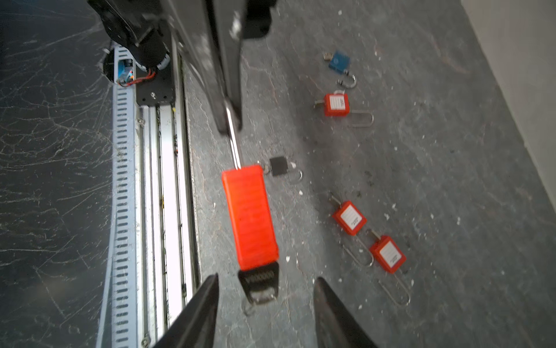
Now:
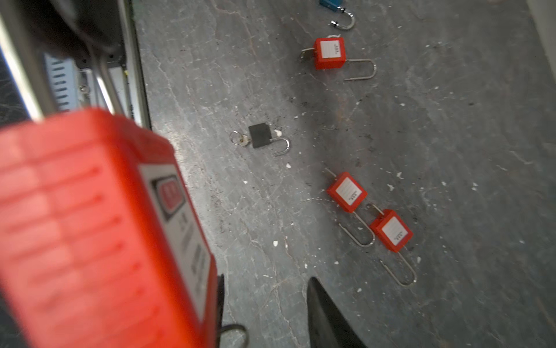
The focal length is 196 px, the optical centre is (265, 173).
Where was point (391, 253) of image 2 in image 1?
[387, 275]
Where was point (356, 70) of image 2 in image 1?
[357, 118]
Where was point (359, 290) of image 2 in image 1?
[360, 306]
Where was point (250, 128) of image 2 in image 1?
[271, 159]
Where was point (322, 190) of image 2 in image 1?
[329, 215]
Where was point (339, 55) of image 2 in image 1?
[344, 107]
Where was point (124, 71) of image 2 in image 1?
[172, 108]
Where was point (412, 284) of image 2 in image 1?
[407, 305]
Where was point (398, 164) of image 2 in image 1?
[392, 197]
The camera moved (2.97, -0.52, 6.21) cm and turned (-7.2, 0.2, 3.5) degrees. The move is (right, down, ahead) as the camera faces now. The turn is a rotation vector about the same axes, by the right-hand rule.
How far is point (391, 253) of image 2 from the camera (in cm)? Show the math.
Same point in image 1: (387, 275)
Lens distortion: small, but non-square pixels can throw off triangulation
Estimated depth ≈ 30.4 cm
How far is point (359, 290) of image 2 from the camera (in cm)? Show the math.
Same point in image 1: (360, 306)
Lens distortion: small, but non-square pixels can throw off triangulation
Estimated depth ≈ 29.6 cm
